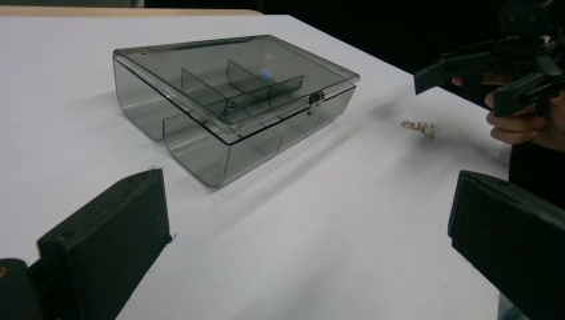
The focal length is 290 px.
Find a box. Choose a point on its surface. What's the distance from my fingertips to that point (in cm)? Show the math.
Where the fingertips would meet: pixel (307, 179), depth ≈ 11.4 cm
Box: pixel (227, 102), depth ≈ 24.4 cm
Ahead = object depth − fingertip depth = 24.4 − 11.4 = 13.0 cm
Right of the fingertips ≈ -5.6 cm
Down from the fingertips ≈ -5.6 cm
Total distance = √(ahead² + right² + down²) = √(13.0² + (-5.6)² + (-5.6)²) = 15.2 cm
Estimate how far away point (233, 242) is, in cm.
17.4
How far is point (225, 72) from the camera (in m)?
0.309
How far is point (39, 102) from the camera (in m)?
0.219
